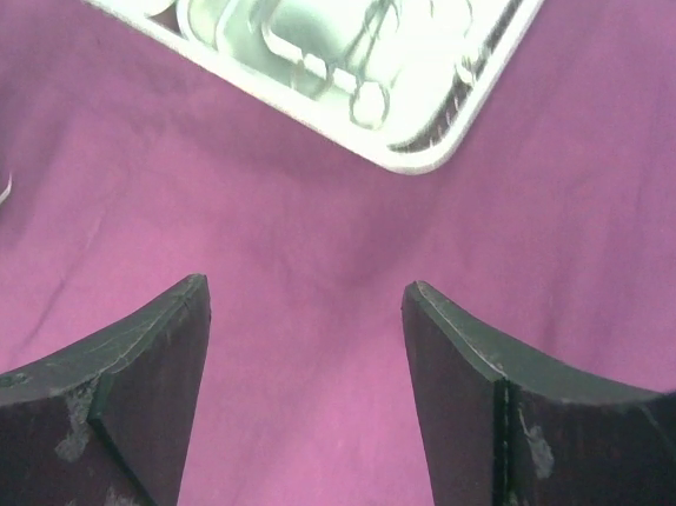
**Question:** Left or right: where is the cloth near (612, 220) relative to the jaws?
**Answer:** Right

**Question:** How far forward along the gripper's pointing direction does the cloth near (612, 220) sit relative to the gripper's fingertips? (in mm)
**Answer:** 113 mm

